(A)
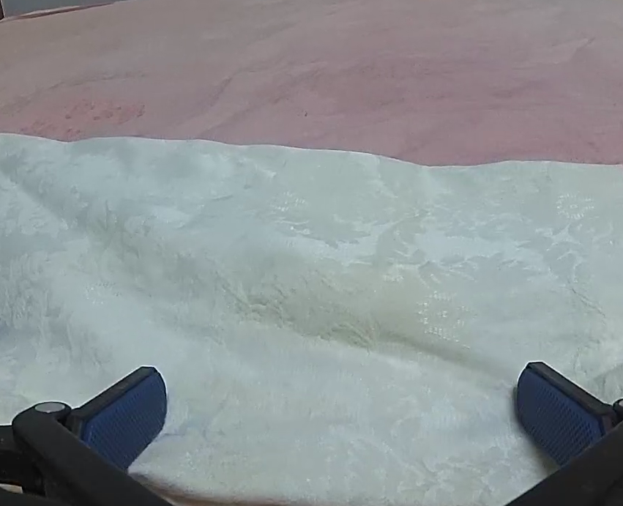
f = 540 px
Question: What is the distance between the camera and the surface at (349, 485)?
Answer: 12.1 cm

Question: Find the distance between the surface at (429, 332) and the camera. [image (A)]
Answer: 15.5 cm

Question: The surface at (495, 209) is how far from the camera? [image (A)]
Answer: 20.0 cm

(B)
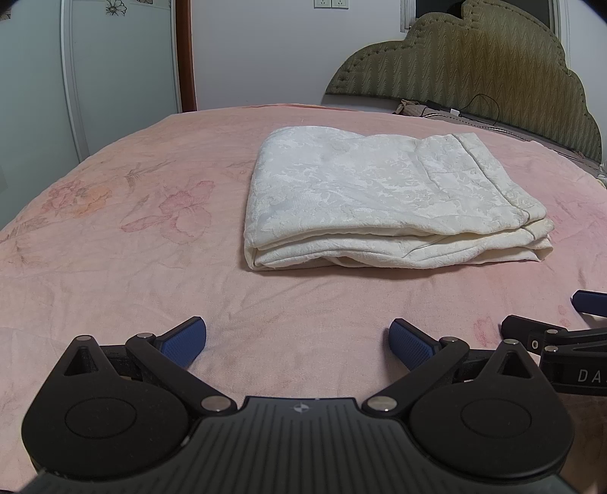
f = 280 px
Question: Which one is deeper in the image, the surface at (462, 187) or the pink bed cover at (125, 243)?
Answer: the surface at (462, 187)

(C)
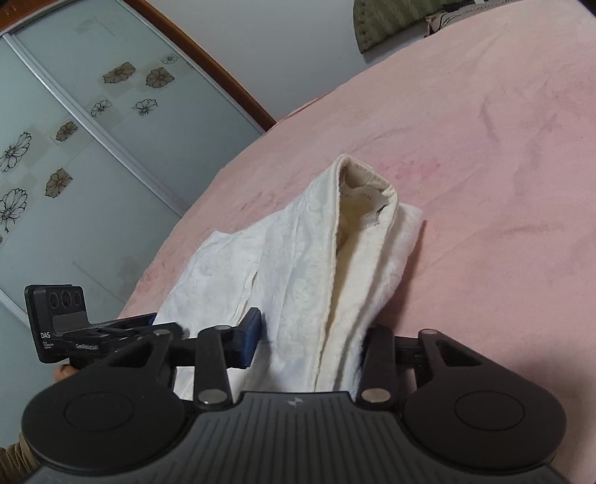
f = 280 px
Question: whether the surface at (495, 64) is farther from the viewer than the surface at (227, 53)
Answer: no

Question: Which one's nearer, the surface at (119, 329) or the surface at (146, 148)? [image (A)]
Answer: the surface at (119, 329)

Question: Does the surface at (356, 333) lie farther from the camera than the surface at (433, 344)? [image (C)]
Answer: yes

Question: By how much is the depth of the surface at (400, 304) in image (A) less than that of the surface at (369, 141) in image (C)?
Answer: 14.4 cm

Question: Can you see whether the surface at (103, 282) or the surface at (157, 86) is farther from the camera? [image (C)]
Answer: the surface at (157, 86)

